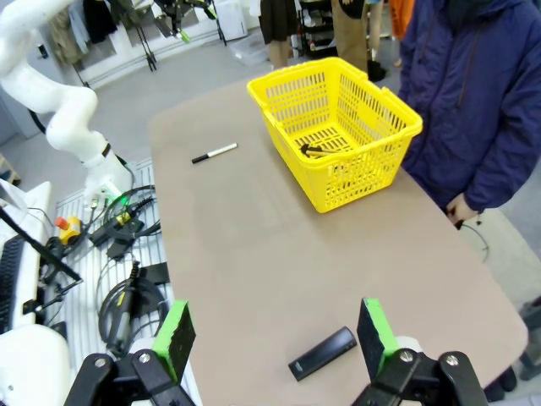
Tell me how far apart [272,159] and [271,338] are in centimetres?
45.7

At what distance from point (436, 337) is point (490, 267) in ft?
4.367

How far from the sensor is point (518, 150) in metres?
0.540

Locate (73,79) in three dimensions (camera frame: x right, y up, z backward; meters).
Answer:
(-2.748, 1.827, -3.367)

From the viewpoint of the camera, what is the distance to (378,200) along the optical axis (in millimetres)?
655

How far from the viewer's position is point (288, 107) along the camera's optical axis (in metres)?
0.765

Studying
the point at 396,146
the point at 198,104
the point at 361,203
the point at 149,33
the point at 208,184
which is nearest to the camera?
the point at 396,146

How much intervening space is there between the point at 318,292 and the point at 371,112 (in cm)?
41.8

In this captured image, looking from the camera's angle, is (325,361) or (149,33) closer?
(325,361)

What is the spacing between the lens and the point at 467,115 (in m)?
0.607

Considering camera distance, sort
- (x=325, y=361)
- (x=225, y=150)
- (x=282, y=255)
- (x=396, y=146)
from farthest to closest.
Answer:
(x=225, y=150) → (x=282, y=255) → (x=396, y=146) → (x=325, y=361)

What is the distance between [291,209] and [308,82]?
335 millimetres

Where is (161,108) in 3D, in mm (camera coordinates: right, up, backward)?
(-1116, 1054, -2906)

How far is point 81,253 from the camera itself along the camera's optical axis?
88.8 cm

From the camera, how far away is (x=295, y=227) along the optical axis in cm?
64.6

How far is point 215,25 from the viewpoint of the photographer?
375.2cm

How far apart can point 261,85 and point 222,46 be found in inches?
143.44

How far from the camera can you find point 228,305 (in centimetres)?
56.2

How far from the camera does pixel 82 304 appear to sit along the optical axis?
30.53 inches

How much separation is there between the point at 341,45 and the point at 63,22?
11.134ft

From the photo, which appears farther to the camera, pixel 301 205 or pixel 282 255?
pixel 301 205

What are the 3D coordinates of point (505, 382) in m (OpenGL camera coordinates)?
(1.119, -0.818, -0.968)

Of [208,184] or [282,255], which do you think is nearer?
[282,255]
